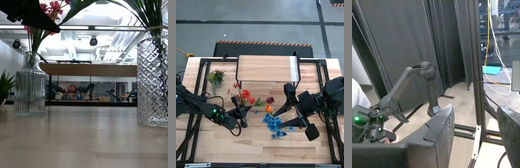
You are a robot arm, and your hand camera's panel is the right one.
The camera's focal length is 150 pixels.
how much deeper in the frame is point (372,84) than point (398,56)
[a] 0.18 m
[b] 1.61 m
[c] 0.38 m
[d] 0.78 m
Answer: [c]
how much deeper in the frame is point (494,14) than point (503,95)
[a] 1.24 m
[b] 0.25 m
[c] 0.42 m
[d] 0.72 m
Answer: [d]
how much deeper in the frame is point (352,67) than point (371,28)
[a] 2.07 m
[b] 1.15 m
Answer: [b]
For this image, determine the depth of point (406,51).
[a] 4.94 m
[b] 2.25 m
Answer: [b]
